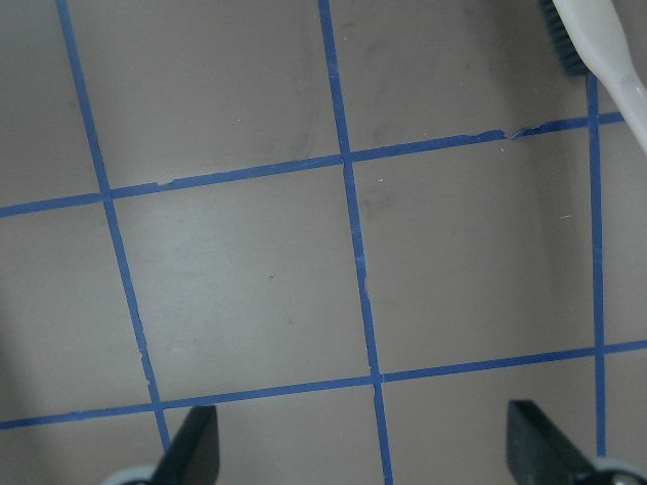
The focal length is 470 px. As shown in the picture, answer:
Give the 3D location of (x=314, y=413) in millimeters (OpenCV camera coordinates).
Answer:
(-10, 190, 527)

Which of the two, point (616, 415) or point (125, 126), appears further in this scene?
point (616, 415)

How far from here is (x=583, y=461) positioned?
0.365 ft

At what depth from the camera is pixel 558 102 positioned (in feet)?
1.458

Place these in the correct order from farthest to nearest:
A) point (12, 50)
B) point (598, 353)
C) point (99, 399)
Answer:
1. point (99, 399)
2. point (598, 353)
3. point (12, 50)

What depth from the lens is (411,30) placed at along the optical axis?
1.424 ft

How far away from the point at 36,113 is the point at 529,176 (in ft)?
1.594

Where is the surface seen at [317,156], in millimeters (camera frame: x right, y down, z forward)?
(-6, -85, 463)

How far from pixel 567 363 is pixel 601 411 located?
0.236 ft

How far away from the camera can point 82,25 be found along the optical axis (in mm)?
441

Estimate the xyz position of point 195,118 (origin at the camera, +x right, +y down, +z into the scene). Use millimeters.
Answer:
(-124, -120, 458)

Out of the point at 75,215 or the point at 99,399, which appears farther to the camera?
the point at 99,399

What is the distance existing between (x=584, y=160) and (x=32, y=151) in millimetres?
542

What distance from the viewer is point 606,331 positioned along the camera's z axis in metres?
0.494

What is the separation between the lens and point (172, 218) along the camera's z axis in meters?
0.482

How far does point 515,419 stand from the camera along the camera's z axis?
5.45 inches

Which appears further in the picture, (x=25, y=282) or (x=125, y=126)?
(x=25, y=282)

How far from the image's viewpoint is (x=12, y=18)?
44.1 cm

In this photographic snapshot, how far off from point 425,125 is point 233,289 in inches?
10.02

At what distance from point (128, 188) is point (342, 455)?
1.221 feet

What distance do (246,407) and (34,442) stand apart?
253 mm

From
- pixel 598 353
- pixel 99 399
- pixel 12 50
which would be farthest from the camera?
pixel 99 399

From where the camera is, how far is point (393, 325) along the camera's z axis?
0.501 metres
